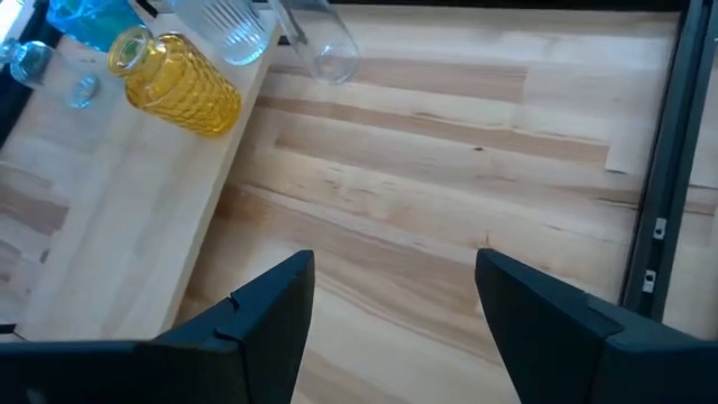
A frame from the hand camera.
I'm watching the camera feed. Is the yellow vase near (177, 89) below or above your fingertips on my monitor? above
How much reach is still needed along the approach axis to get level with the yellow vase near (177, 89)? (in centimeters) 21.3 cm
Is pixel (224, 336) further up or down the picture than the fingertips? down
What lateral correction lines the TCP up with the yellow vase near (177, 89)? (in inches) 6.5 in to the left
